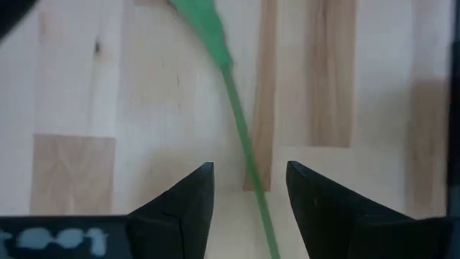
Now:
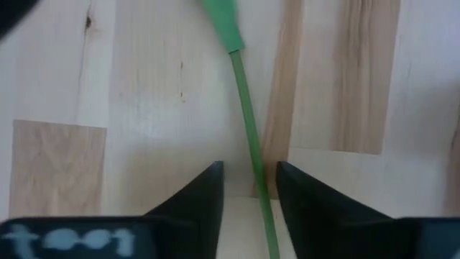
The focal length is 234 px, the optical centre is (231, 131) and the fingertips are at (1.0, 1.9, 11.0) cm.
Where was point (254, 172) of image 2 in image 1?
[247, 169]
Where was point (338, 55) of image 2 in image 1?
[309, 66]
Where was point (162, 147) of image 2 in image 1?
[164, 151]
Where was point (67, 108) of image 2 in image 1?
[80, 122]
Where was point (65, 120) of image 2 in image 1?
[78, 132]
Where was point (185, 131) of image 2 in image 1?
[184, 136]
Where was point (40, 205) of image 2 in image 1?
[58, 208]
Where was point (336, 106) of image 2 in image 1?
[309, 108]
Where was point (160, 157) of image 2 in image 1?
[163, 160]
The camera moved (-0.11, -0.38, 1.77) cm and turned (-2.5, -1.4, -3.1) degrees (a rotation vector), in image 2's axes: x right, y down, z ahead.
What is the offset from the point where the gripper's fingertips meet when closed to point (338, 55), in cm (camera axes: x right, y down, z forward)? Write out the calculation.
In image 1: (309, 66)
Lens distortion: small
Corrected for the turn = (309, 66) rotated by (2.5, 1.4, 3.1) degrees = (320, 59)
Shift in x = 320 - 338 = -18 px
Pixels from centre = 320 - 231 = 89 px
Depth = (focal length * move right - pixels from centre * move ahead) / shift = (234 * (-0.11) - 89 * 1.77) / (-18) = (-25.74 - 157.53) / (-18) = -183.27 / (-18) = 10.2 cm
Right of the camera = (x - centre x) * depth / focal length = (338 - 231) * 10.2 / 234 = 4.7 cm
Down from the camera = (y - centre y) * depth / focal length = (55 - 131) * 10.2 / 234 = -3.3 cm
From the fingertips = (right, down, depth) - fingertips = (4.7, -3.3, 10.2) - (1.0, 1.9, 11.0) = (3.7, -5.2, -0.8) cm
Would closing now pinch that exact spot? no
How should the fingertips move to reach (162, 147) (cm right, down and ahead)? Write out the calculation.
In image 1: (164, 151)
Lens distortion: small
Corrected for the turn = (164, 151) rotated by (2.5, 1.4, 3.1) degrees = (170, 137)
Shift in y = 137 - 147 = -10 px
Pixels from centre = 137 - 131 = 6 px
Depth = (focal length * move down - pixels from centre * move ahead) / shift = (234 * (-0.38) - 6 * 1.77) / (-10) = (-88.92 - 10.62) / (-10) = -99.54 / (-10) = 10.0 cm
Right of the camera = (x - centre x) * depth / focal length = (162 - 231) * 10.0 / 234 = -2.9 cm
Down from the camera = (y - centre y) * depth / focal length = (147 - 131) * 10.0 / 234 = 0.7 cm
From the fingertips = (right, down, depth) - fingertips = (-2.9, 0.7, 10.0) - (1.0, 1.9, 11.0) = (-3.9, -1.2, -1.0) cm
Would closing now pinch that exact spot? maybe
